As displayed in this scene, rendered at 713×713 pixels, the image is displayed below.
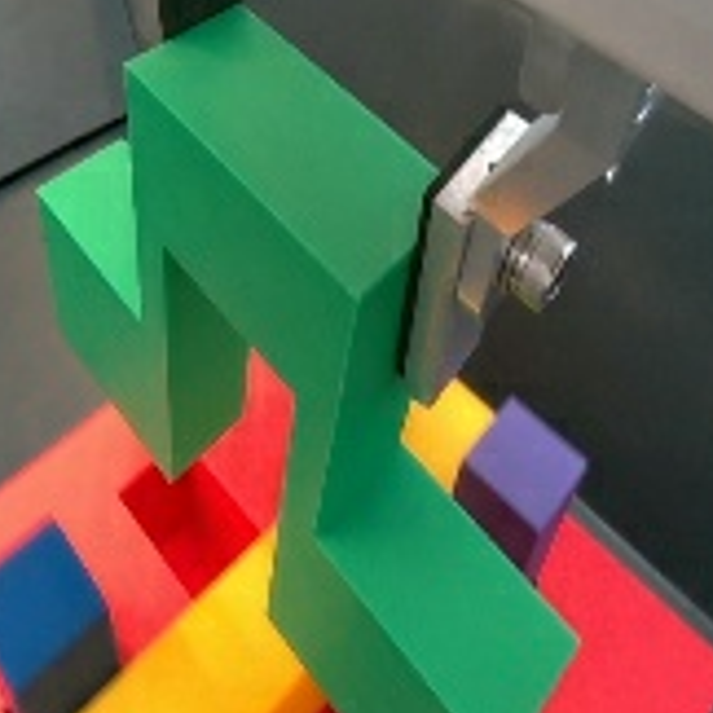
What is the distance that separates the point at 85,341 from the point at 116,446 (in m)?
0.090

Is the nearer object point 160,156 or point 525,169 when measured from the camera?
point 525,169

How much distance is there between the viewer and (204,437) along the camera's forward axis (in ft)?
0.631

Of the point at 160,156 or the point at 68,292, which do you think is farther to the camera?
the point at 68,292

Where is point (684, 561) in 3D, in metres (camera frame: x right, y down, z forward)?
(0.153, 0.073, 0.340)

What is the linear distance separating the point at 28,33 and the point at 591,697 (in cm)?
45.8

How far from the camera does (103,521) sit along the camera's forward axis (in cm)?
25.7

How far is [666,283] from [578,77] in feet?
0.836

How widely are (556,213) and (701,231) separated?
0.063 metres

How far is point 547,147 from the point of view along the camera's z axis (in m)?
0.097

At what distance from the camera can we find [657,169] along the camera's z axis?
1.032 feet

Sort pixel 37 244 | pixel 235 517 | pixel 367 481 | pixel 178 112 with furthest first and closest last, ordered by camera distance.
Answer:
1. pixel 37 244
2. pixel 235 517
3. pixel 367 481
4. pixel 178 112

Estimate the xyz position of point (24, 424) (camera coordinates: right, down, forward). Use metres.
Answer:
(-0.174, 0.027, 0.341)

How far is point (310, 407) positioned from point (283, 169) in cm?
3.3

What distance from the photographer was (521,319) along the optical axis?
1.209 feet

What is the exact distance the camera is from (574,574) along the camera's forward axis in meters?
0.275

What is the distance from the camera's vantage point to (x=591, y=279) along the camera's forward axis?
0.341m

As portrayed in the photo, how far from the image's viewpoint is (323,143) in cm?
12.2

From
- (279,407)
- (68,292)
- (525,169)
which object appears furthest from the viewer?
(279,407)

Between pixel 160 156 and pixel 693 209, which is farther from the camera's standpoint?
pixel 693 209

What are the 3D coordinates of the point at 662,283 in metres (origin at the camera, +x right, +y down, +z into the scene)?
(0.135, -0.024, 0.323)

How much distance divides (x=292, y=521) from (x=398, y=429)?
0.090 feet

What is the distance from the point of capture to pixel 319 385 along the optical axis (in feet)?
0.400
